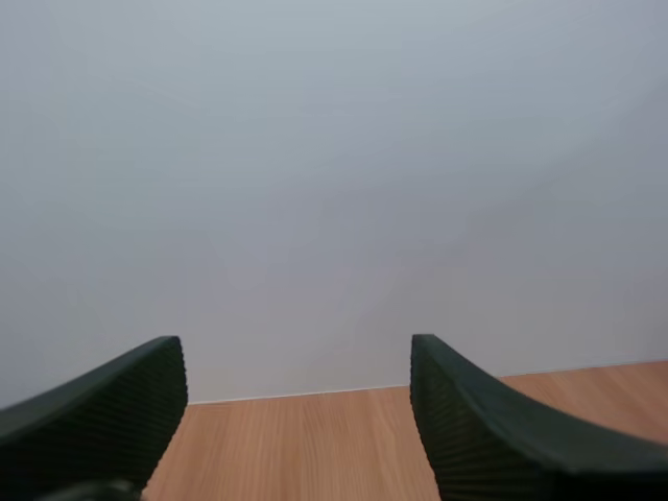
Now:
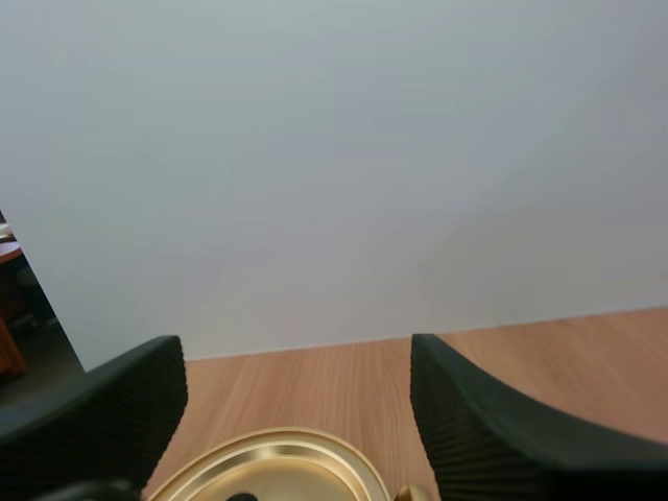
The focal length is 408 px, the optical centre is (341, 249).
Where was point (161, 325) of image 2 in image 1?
hidden
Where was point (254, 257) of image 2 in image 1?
[185, 318]
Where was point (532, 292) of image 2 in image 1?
hidden
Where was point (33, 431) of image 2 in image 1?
on the gripper
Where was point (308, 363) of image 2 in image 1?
[234, 421]
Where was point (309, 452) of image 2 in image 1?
out of view
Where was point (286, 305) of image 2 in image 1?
[215, 361]
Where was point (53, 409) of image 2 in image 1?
on the gripper
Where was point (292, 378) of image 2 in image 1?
[218, 437]
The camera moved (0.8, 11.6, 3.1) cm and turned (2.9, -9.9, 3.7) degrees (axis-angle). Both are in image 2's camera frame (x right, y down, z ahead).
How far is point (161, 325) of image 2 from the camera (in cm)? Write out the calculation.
Match in image 1: hidden, so can't triangulate
Depth ≈ 56.4 cm
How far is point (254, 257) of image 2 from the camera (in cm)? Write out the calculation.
Match in image 1: (185, 318)
Lens distortion: small
Corrected for the turn = (185, 318) rotated by (-2.9, 9.9, -3.7) degrees = (265, 343)
Shift in y = 343 - 257 = 86 px
Pixels from centre = 343 - 249 = 94 px
Depth = (focal length × move down - pixels from centre × move ahead) / shift = (408 × 11.6 - 94 × 3.1) / 86 = (4732.8 - 291.4) / 86 = 4441.4 / 86 = 51.6 cm
